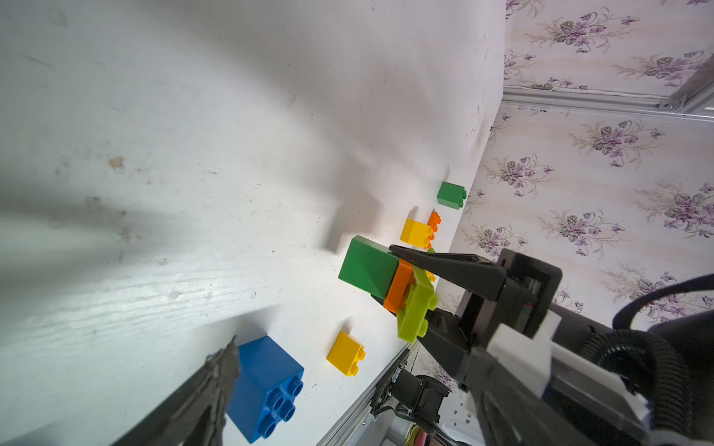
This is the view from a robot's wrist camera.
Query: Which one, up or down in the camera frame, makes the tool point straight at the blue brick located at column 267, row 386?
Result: Down
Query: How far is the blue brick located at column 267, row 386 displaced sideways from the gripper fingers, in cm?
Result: Left by 4.8 cm
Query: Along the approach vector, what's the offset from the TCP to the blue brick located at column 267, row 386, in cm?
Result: About 2.4 cm
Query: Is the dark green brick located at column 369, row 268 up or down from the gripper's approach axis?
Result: Down
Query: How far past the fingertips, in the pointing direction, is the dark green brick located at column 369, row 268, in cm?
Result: About 9.4 cm
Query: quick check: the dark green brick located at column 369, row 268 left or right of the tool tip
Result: Right
